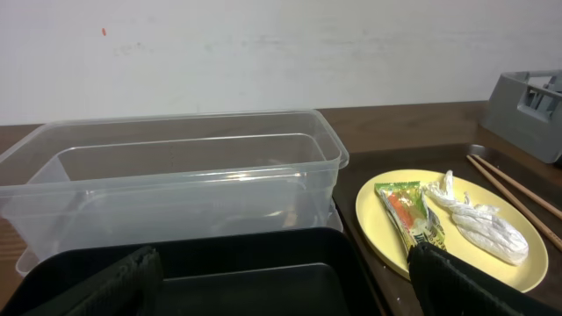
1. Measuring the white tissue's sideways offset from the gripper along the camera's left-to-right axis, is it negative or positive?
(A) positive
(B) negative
A
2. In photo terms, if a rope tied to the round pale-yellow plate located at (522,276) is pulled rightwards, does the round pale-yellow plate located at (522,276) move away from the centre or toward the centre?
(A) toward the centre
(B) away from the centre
B
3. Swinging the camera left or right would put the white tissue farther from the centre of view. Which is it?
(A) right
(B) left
B
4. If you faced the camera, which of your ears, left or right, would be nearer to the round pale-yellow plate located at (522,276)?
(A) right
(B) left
B
